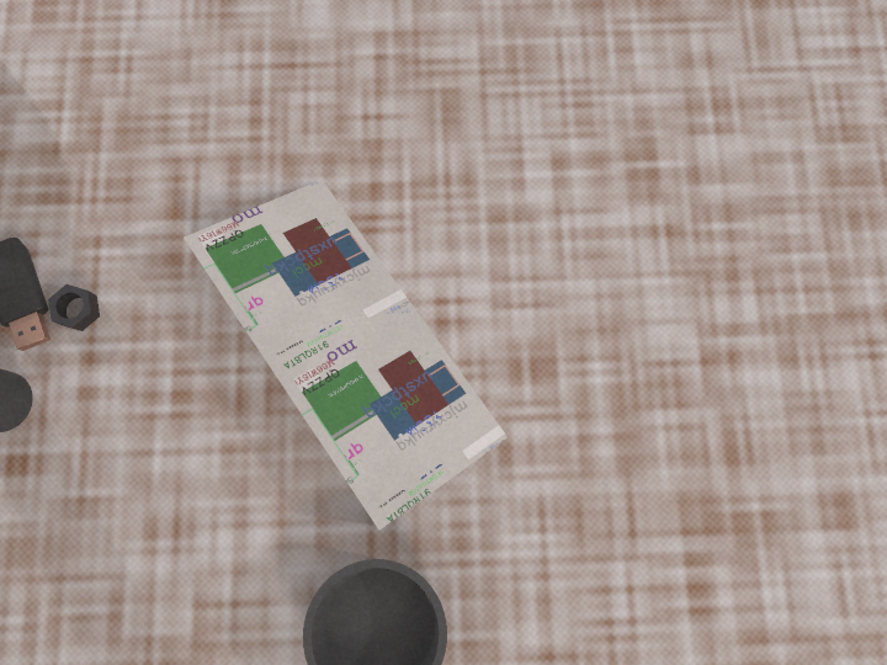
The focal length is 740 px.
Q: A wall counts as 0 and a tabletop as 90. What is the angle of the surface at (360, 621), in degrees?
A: 90°
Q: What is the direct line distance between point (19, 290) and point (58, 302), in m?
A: 0.017m
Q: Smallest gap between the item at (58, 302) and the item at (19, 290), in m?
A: 0.003m
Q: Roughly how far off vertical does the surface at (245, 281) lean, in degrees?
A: 68°
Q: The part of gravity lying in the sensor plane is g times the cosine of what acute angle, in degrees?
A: 78°
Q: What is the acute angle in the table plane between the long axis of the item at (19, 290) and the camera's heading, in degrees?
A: 25°
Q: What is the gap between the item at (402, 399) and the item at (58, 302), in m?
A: 0.046m
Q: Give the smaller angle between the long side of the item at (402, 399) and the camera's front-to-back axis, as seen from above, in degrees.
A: 37°
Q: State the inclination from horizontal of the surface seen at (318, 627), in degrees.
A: 82°
